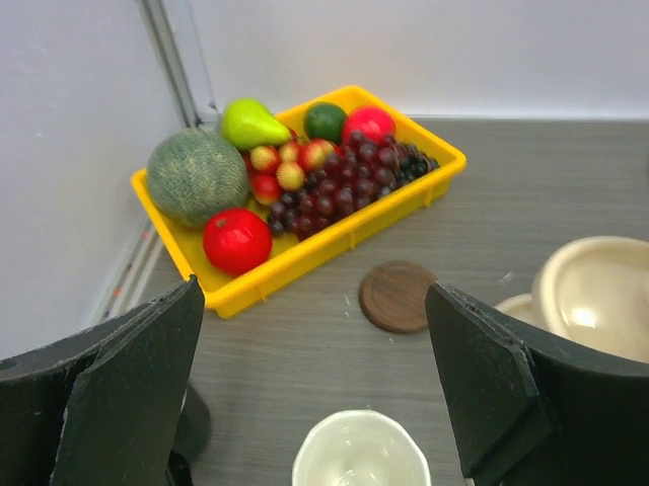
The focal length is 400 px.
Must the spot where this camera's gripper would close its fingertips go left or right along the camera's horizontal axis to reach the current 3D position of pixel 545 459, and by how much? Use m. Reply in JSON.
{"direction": "right", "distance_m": 0.045}

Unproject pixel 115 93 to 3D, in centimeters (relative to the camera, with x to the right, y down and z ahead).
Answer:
(-28.0, -20.2, 52.5)

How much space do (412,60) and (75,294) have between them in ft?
1.911

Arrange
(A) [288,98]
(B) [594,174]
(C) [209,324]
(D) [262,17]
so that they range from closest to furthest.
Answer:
(C) [209,324] < (B) [594,174] < (D) [262,17] < (A) [288,98]

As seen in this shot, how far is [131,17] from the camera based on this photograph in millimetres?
551

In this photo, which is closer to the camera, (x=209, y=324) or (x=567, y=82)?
(x=209, y=324)

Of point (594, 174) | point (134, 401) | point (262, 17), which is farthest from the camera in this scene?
point (262, 17)

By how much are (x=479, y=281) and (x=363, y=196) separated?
16.4cm

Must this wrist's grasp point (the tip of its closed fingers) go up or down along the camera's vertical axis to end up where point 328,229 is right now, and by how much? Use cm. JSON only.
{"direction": "up", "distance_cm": 3.6}

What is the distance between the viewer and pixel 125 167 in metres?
0.553

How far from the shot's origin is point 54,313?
433 millimetres

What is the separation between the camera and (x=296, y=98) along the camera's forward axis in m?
0.699

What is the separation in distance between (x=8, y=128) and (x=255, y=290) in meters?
0.280

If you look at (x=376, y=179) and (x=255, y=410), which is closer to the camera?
(x=255, y=410)

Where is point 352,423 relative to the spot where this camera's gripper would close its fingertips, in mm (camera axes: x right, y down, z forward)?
(21, 100, 113)

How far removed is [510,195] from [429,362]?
0.279 m

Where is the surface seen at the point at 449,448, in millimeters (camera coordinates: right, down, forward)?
(108, 177, 344)

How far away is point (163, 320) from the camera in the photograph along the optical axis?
109mm

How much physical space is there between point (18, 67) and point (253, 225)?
269mm

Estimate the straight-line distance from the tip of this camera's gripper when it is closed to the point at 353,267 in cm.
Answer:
32.8

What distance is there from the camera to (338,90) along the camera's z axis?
24.42 inches

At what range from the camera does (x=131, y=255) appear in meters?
0.554

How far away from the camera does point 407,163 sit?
51.7 centimetres

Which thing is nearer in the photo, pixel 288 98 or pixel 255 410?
pixel 255 410

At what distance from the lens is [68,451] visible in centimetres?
6.8

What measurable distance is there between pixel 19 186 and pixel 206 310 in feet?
0.720

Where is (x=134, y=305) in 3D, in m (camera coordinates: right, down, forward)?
(-0.221, 0.069, 0.457)
